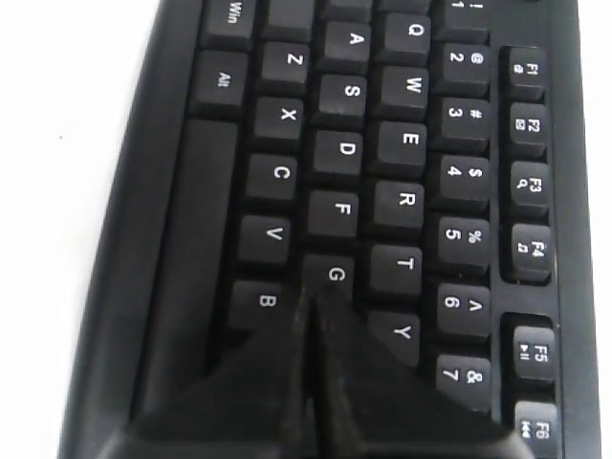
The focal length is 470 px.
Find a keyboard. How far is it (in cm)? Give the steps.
Pixel: (381, 148)
Opposite edges: (104, 229), (588, 229)
Size in pixels = 588 − 104 = 484 px
Actual size ≈ 14.4 cm
Distance from the camera = focal length × actual size ÷ size in pixels = 470 × 14.4 ÷ 484 = 14.0 cm
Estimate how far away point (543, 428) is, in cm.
12.3
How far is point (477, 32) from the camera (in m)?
0.15
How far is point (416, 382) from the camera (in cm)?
7.2
